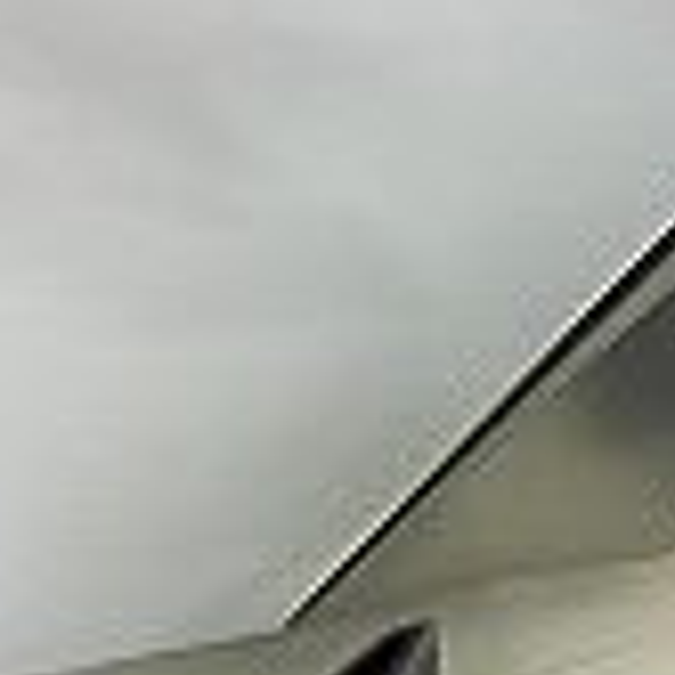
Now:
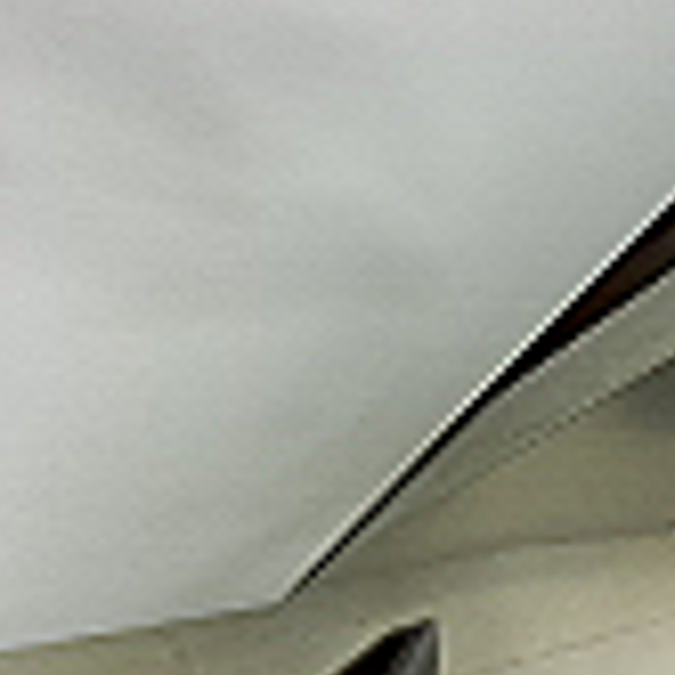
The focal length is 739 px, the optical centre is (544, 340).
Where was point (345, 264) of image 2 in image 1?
[339, 309]
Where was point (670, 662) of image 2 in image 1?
out of view
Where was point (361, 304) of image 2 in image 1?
[356, 346]
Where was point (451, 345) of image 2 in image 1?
[443, 380]
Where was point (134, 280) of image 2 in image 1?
[138, 331]
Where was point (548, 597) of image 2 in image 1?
[549, 617]
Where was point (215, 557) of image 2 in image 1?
[218, 586]
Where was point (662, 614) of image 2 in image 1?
[662, 631]
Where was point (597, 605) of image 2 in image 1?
[597, 624]
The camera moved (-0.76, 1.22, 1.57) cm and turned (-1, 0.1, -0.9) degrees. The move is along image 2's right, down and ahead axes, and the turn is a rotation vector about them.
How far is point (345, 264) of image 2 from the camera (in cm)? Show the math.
Match in image 1: (339, 309)
Lens distortion: small
Without the rotation = (339, 309) rotated by (1, -0.1, 0.9) degrees = (338, 293)
Shift in y = 293 - 264 = 29 px
Pixels from centre = 293 - 340 = -47 px
Depth = (focal length · move down - pixels from centre · move ahead) / shift = (739 · 1.22 - (-47) · 1.57) / 29 = (901.58 - (-73.79)) / 29 = 975.37 / 29 = 33.6 cm
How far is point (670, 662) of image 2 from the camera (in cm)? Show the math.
Match in image 1: out of view, so can't triangulate
Estimated depth ≈ 110.5 cm
